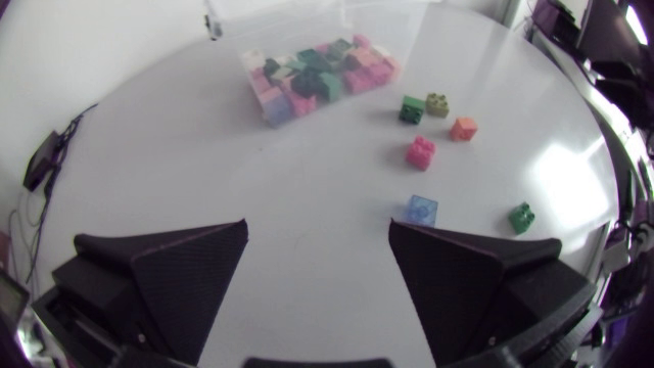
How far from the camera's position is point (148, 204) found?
0.270 meters

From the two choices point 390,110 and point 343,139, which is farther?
point 390,110

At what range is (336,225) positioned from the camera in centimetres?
24.8

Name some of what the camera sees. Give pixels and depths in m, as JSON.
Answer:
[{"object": "light blue brick", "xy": [419, 211], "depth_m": 0.229}]

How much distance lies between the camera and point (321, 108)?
1.091 feet

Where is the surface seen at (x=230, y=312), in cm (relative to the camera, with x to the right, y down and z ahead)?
(-9.4, 15.7, 20.1)

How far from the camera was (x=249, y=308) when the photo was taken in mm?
204

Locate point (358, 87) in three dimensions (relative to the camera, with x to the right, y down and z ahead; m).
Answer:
(0.061, -0.119, 0.330)

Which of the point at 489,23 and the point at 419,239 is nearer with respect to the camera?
the point at 419,239

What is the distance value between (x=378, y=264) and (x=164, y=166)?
1.075 ft

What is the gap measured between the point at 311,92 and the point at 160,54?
1.653 feet

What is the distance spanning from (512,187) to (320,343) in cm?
32.6

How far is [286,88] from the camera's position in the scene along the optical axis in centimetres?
26.4

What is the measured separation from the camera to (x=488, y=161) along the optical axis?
10.79 inches

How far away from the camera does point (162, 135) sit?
0.335 metres

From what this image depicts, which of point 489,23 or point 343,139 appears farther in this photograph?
point 489,23

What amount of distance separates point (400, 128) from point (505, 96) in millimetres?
284

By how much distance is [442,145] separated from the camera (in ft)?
0.954
